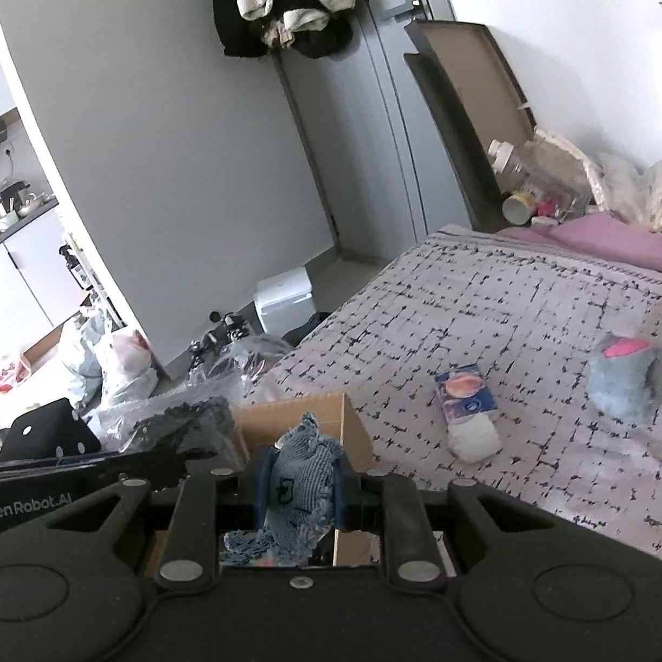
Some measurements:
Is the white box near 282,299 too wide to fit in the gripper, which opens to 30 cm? No.
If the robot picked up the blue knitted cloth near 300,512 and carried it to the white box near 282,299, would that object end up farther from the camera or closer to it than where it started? farther
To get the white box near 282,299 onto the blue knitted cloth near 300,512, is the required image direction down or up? down
